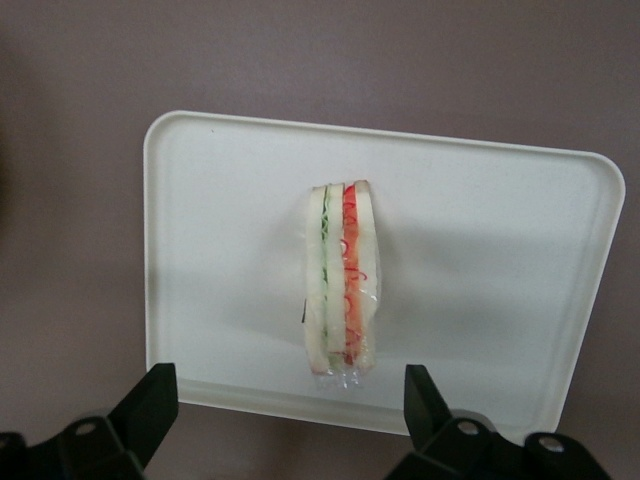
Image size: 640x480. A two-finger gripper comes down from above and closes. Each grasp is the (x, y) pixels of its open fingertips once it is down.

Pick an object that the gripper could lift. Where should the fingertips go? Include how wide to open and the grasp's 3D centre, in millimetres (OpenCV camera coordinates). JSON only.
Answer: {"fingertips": [[295, 277], [390, 277]], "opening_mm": 72, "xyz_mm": [15, 24, 294]}

